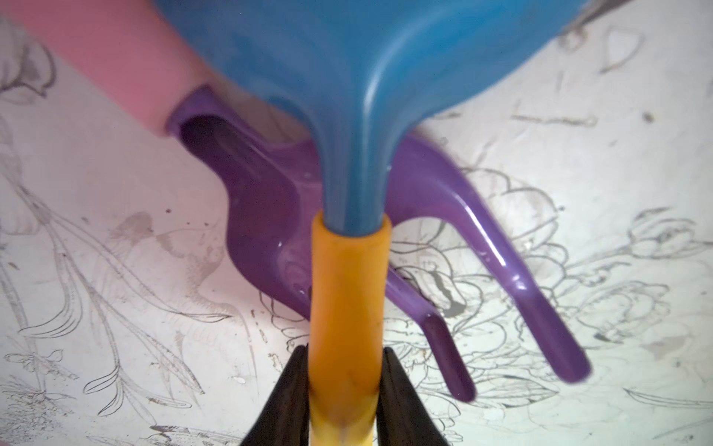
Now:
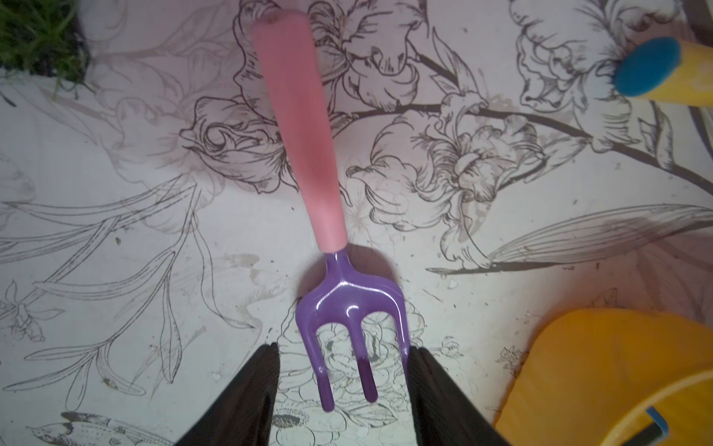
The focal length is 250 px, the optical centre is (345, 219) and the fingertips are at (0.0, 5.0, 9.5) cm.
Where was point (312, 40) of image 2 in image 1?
out of view
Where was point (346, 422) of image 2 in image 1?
[456, 406]
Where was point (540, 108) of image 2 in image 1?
out of view
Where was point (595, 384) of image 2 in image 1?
out of view
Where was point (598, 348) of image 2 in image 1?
out of view
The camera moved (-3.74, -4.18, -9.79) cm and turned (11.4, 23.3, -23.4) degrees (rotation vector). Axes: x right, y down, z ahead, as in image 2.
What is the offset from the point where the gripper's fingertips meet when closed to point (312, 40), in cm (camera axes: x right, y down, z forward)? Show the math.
In image 1: out of view, so can't triangulate
Depth by eye ≈ 10.8 cm
Right of the camera ≈ -1.4 cm
Down from the camera ≈ -7.2 cm
Offset = (right, down, depth) - fingertips = (-1.4, -7.2, 10.8) - (0.0, 5.0, 9.5) = (-1.4, -12.2, 1.3) cm
Would closing now pinch that exact spot? no
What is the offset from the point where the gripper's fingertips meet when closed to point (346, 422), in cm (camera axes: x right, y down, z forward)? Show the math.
In image 1: (456, 406)
Lens distortion: small
Without the rotation = (456, 406) rotated by (-11.4, -23.3, 23.4) degrees = (255, 503)
Parallax in x = 255 - 346 = -91 px
Pixels from centre = 255 - 345 = -90 px
Depth = (focal length × move right - pixels from centre × move ahead) / parallax = (250 × (-3.74) - (-90) × (-9.79)) / (-91) = (-935 - 881.1) / (-91) = -1816.1 / (-91) = 20.0 cm
Right of the camera ≈ 0.1 cm
Down from the camera ≈ 15.3 cm
Offset = (right, down, depth) - fingertips = (0.1, 15.3, 20.0) - (0.0, 5.0, 9.5) = (0.1, 10.3, 10.5) cm
Would closing now pinch that exact spot? no
